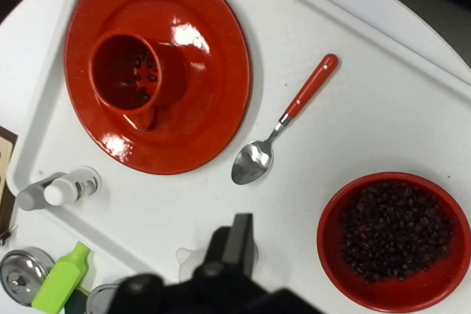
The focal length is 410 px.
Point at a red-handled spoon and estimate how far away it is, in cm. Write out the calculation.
Pixel: (280, 125)
Endpoints: (234, 182), (339, 65)
Apparent size = √((339 - 234)² + (182 - 65)²) = 157 px
Actual size ≈ 19.0 cm
Distance = focal length · actual size / apparent size = 410 · 19.0 / 157 = 49.6 cm
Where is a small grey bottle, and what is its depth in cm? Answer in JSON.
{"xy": [32, 197], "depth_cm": 55.0}
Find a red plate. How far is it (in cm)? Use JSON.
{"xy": [212, 115], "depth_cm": 51.6}
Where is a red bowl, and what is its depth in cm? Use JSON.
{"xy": [402, 296], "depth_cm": 47.1}
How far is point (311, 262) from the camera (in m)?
0.539
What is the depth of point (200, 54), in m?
0.504
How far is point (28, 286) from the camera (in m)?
0.655
